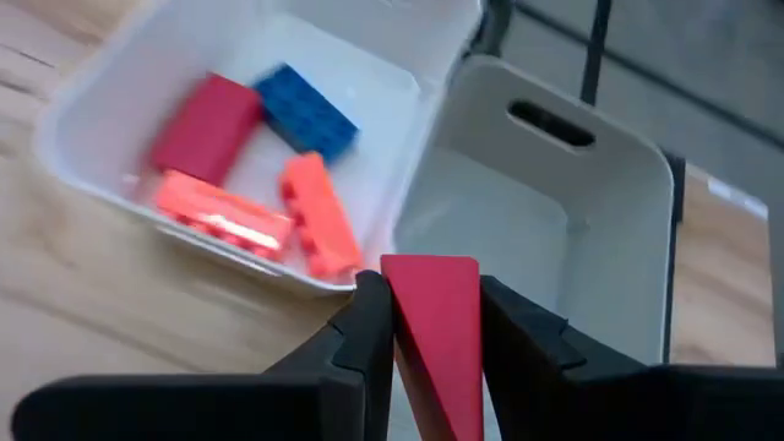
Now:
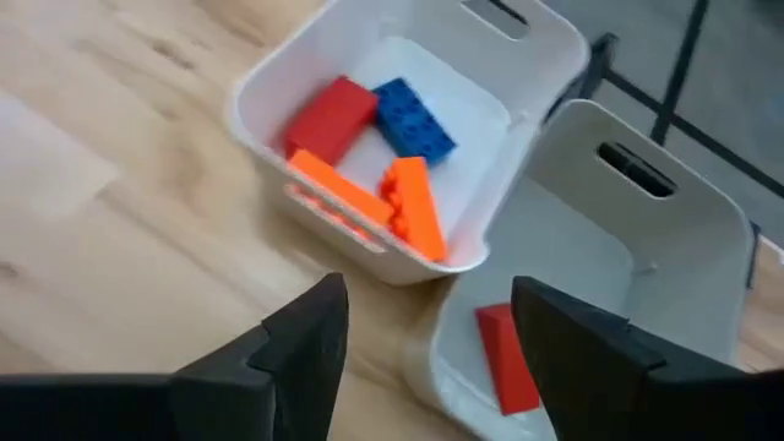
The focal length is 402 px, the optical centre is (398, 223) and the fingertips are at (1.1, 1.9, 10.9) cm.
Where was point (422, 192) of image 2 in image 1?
[323, 194]
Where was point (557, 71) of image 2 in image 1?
[453, 29]
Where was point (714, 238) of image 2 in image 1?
[638, 184]
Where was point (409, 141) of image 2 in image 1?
[304, 135]
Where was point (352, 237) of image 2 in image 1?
[241, 265]
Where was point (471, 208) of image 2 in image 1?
[385, 198]
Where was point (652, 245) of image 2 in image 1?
[581, 199]
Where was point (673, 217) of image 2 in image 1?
[595, 168]
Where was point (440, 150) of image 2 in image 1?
[341, 138]
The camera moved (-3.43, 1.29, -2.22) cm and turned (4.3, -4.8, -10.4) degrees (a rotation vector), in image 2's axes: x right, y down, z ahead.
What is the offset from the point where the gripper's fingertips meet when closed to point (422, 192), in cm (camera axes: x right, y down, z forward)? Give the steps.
In image 1: (323, 194)
Lens distortion: small
Corrected for the turn = (323, 194) rotated by (-4.3, 4.8, 10.4) degrees = (361, 214)
Parallax in x = 361 - 422 = -61 px
Pixels from centre = 361 - 398 = -37 px
Depth = (focal length * move right - pixels from centre * move ahead) / parallax = (402 * (-3.43) - (-37) * (-2.22)) / (-61) = (-1378.86 - 82.14) / (-61) = -1461 / (-61) = 24.0 cm
Right of the camera = (x - centre x) * depth / focal length = (422 - 398) * 24.0 / 402 = 1.4 cm
Down from the camera = (y - centre y) * depth / focal length = (192 - 223) * 24.0 / 402 = -1.9 cm
Offset = (right, down, depth) - fingertips = (1.4, -1.9, 24.0) - (1.1, 1.9, 10.9) = (0.3, -3.8, 13.1) cm
Between the fingers? no
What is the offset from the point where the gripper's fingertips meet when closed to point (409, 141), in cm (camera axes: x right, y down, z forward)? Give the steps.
In image 1: (304, 135)
Lens distortion: small
Corrected for the turn = (304, 135) rotated by (-4.3, 4.8, 10.4) degrees = (354, 155)
Parallax in x = 354 - 409 = -55 px
Pixels from centre = 354 - 398 = -44 px
Depth = (focal length * move right - pixels from centre * move ahead) / parallax = (402 * (-3.43) - (-44) * (-2.22)) / (-55) = (-1378.86 - 97.68) / (-55) = -1476.54 / (-55) = 26.8 cm
Right of the camera = (x - centre x) * depth / focal length = (409 - 398) * 26.8 / 402 = 0.7 cm
Down from the camera = (y - centre y) * depth / focal length = (141 - 223) * 26.8 / 402 = -5.5 cm
Offset = (right, down, depth) - fingertips = (0.7, -5.5, 26.8) - (1.1, 1.9, 10.9) = (-0.4, -7.4, 15.9) cm
Between the fingers? no
